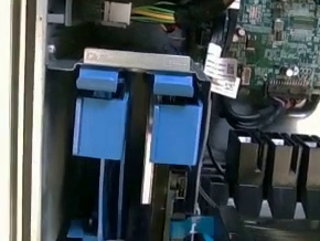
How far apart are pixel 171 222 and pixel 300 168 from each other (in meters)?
0.102

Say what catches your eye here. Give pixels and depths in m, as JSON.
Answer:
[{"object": "disk", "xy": [170, 209], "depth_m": 0.206}]

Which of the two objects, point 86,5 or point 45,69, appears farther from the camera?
point 86,5

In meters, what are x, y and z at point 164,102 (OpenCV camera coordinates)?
(0.002, -0.008, 0.191)

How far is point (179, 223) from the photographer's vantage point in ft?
0.678

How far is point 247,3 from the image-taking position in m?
0.312

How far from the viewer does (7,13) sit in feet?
1.089

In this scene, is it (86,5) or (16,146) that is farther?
(16,146)

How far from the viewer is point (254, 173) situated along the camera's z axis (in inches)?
10.36

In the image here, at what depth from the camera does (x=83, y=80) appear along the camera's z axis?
17.8cm

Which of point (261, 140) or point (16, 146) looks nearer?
point (261, 140)

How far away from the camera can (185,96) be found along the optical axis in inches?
7.62

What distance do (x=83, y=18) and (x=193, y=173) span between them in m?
0.087

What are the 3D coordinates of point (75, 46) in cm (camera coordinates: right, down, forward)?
(-4.0, -3.4, 20.1)

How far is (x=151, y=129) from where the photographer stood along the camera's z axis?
0.195 metres

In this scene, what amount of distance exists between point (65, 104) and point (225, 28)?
0.121m

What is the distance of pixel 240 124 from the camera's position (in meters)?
0.323

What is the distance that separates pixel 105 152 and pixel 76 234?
0.068m
